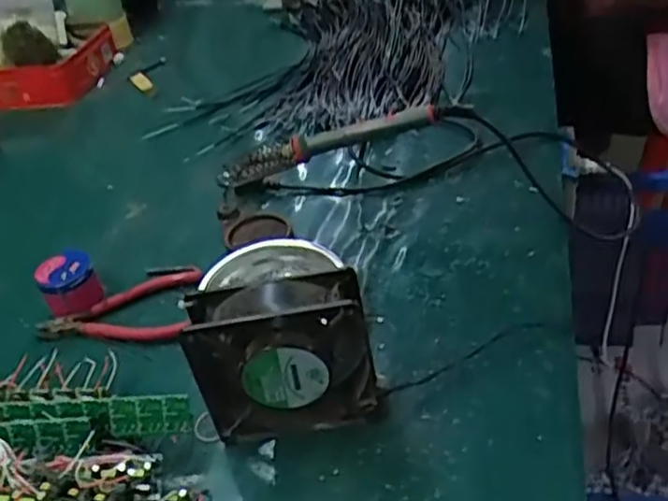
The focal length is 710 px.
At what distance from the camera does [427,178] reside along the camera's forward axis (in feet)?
2.446

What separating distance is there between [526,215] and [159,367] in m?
0.367

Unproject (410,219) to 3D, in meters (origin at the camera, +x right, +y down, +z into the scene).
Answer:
(0.075, -0.031, 0.695)

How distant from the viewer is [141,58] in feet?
3.549

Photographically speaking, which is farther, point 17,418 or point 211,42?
point 211,42

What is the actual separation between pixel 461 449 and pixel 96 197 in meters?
0.538

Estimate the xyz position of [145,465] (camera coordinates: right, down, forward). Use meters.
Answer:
(-0.126, 0.144, 0.472)

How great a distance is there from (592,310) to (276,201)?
1.690ft

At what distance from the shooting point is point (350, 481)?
1.581 ft

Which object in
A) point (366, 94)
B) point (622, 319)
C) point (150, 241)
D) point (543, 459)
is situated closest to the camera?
point (543, 459)

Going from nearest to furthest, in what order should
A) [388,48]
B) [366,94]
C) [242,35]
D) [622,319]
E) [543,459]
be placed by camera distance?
[543,459] → [366,94] → [388,48] → [242,35] → [622,319]

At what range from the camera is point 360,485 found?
0.478 m

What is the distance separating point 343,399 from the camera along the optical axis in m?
0.503

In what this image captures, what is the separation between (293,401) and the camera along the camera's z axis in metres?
0.497

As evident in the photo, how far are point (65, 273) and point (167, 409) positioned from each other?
20.9cm

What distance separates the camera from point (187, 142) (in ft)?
2.813

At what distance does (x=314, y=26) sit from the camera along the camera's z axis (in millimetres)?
1093

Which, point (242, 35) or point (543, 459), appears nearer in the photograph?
point (543, 459)

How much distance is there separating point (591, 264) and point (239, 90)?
1.703 ft

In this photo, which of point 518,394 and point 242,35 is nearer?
point 518,394

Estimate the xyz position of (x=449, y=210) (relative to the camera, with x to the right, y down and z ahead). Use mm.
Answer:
(114, -39, 695)

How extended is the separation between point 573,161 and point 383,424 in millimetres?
445

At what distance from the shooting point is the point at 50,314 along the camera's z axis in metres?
0.655
